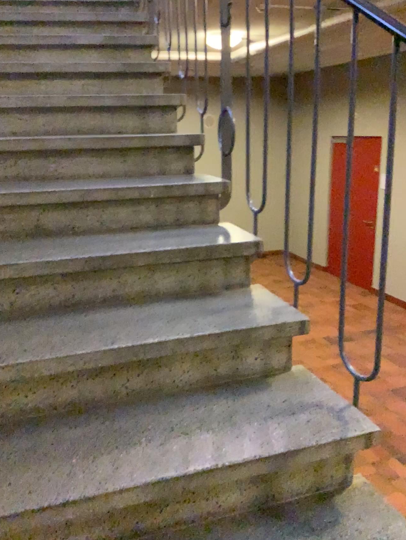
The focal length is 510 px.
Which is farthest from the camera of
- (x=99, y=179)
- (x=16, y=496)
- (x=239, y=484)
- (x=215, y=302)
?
(x=99, y=179)

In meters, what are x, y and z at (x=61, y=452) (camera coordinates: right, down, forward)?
(-0.31, 0.40, 1.13)

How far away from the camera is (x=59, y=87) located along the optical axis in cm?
230

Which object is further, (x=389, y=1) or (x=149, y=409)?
(x=389, y=1)

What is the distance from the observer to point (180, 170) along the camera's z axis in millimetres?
2074

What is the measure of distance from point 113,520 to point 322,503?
0.49 metres

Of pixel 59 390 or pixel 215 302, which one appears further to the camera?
pixel 215 302

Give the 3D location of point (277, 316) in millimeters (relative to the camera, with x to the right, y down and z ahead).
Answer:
(209, 131, 1434)

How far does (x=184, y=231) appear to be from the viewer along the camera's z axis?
5.88 feet

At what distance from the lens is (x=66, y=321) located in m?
1.43

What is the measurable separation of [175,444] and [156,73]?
186cm

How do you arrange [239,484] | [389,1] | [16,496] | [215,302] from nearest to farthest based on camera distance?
[16,496] < [239,484] < [215,302] < [389,1]

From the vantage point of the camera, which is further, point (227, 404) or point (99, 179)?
point (99, 179)

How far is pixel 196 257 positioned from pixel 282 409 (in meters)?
0.56

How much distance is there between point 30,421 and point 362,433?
80cm

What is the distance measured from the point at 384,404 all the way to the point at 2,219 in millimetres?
3708

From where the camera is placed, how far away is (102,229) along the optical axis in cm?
182

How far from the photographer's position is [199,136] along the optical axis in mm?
2104

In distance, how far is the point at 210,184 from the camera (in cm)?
187

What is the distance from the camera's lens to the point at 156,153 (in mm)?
2082

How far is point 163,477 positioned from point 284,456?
0.91 ft

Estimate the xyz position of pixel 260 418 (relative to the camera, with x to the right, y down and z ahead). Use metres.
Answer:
(0.14, 0.36, 1.25)

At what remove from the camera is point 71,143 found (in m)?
1.98
